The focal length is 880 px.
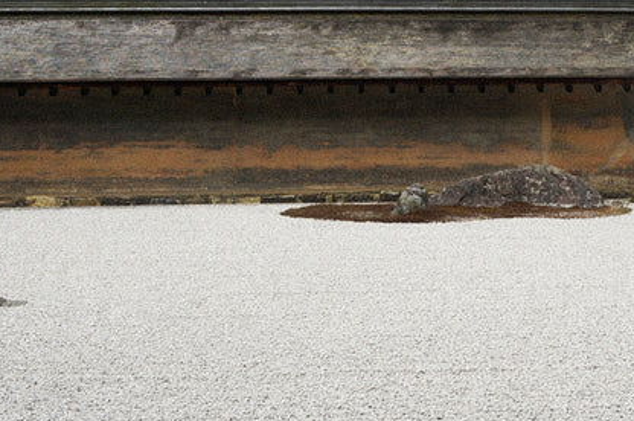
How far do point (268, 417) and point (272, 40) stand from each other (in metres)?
9.07

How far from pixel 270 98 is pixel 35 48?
10.1 ft

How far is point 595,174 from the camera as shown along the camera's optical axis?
11.4 meters

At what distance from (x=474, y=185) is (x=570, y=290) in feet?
15.6

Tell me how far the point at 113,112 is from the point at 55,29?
1.45 metres

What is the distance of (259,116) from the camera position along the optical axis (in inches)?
468

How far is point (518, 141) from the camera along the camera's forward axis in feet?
37.9

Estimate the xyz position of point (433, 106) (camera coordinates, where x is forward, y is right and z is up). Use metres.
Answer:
(11.67, 1.57, 1.40)

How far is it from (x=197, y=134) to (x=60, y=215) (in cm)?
204

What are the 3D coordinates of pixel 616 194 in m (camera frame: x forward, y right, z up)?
(11.36, 4.00, 0.21)

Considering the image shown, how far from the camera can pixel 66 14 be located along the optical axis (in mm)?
12621

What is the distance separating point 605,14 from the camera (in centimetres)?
1181

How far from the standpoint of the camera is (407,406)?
3.48m

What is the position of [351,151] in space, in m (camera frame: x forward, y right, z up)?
(11.80, 0.48, 0.79)

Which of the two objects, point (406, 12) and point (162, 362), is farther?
point (406, 12)

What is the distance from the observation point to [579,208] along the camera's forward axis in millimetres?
9900

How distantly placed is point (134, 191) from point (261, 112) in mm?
1934

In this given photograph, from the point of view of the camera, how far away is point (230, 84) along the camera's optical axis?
11.5 meters

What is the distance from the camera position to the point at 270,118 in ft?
39.0
